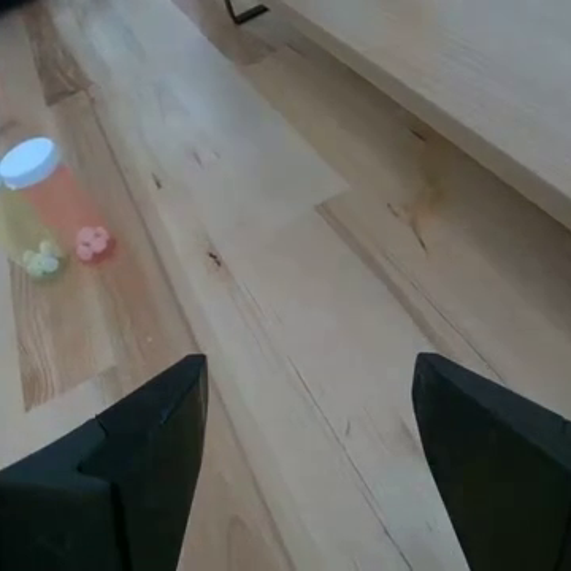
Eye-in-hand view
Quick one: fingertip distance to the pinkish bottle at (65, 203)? 0.169 metres
